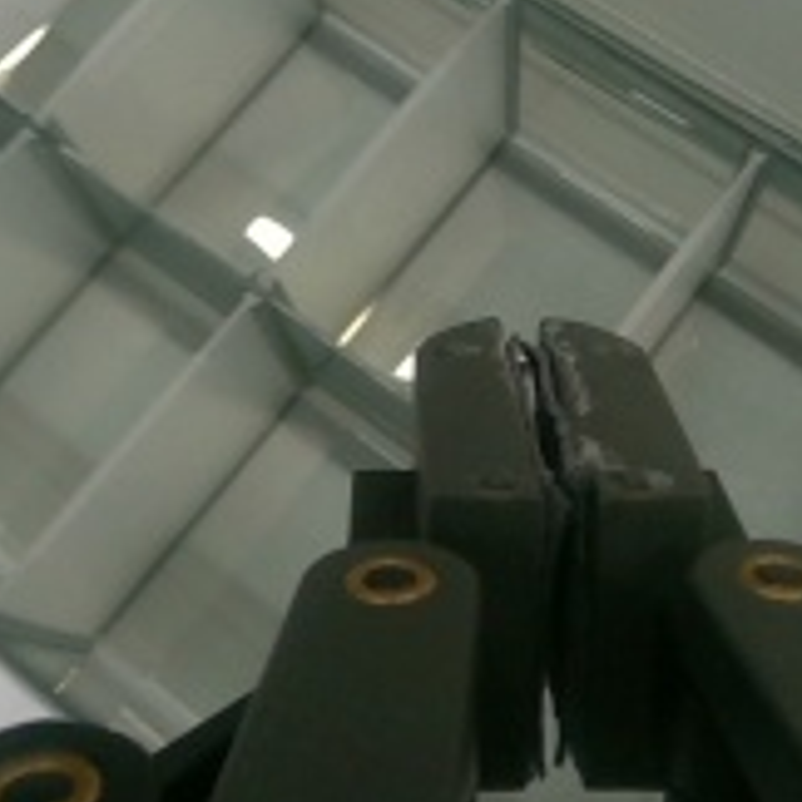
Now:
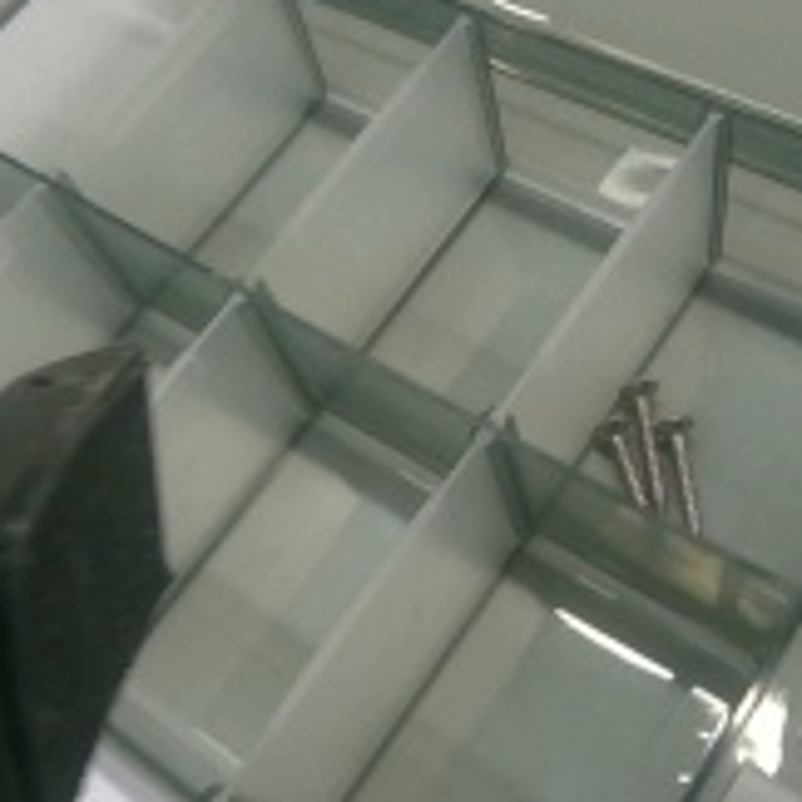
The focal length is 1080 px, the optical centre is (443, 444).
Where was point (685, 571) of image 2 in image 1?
hidden
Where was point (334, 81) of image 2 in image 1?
[332, 0]
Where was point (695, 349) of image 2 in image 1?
[691, 353]
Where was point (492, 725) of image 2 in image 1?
hidden
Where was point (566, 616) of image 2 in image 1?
hidden
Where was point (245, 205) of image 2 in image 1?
[232, 135]
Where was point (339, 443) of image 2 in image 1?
[328, 418]
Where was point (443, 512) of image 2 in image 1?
hidden
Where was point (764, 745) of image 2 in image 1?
out of view
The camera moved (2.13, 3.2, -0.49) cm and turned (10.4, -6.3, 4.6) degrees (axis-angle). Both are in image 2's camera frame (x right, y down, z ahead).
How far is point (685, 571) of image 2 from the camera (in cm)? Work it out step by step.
Same point in image 1: hidden, so can't triangulate
Depth ≈ 15.4 cm
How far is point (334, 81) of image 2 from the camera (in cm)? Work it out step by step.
Same point in image 1: (332, 0)
Lens distortion: small
Without the rotation = (332, 0) rotated by (-10.4, 6.3, -4.6) degrees = (429, 222)
Parallax in y = 222 - 81 = 141 px
Pixels from centre = 222 - 444 = -222 px
Depth = (focal length · move down - pixels from centre · move ahead) / parallax = (1080 · 3.2 - (-222) · (-0.49)) / 141 = (3456 - 108.78) / 141 = 3347.22 / 141 = 23.7 cm
